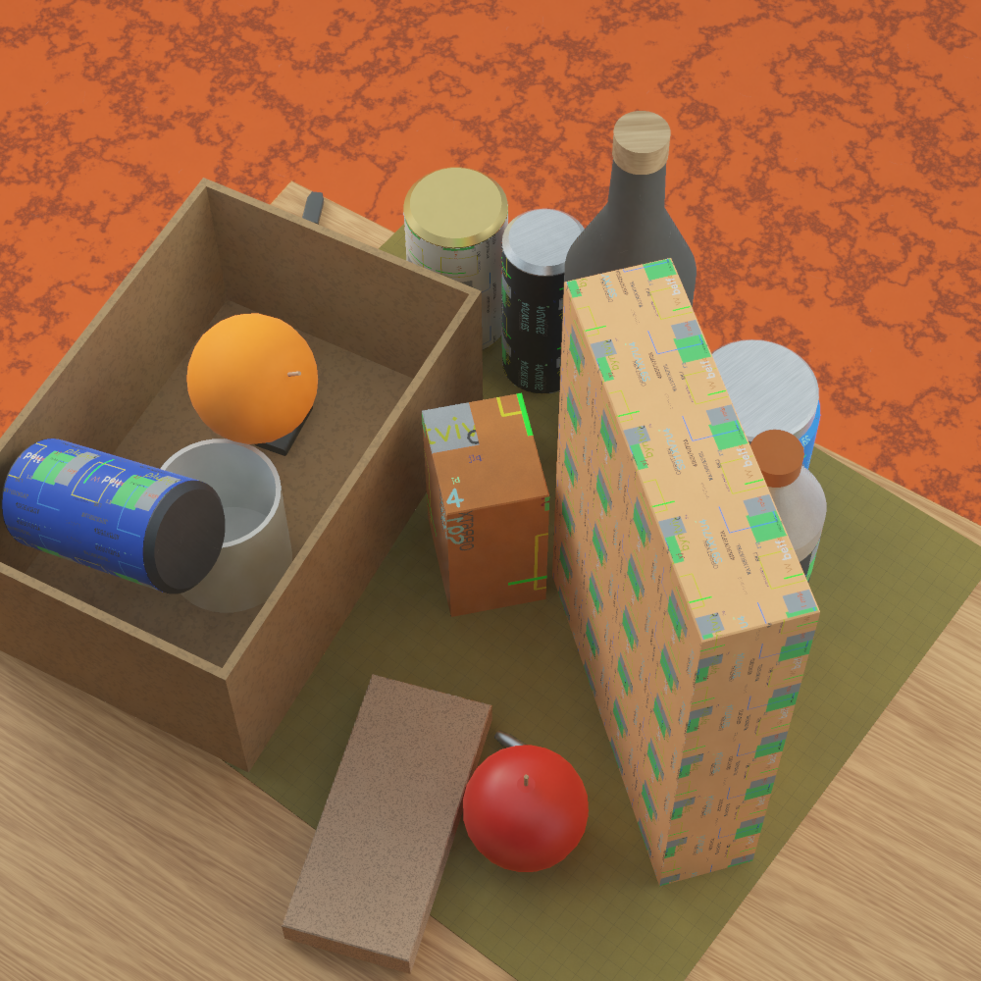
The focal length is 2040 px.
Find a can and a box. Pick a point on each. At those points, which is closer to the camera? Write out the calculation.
Can: at (460, 234), depth ≈ 126.9 cm
Box: at (674, 571), depth ≈ 93.8 cm
Compare the depths: 93.8 < 126.9
Answer: box
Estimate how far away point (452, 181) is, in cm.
129.2
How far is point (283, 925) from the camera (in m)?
1.134
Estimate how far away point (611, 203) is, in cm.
111.4
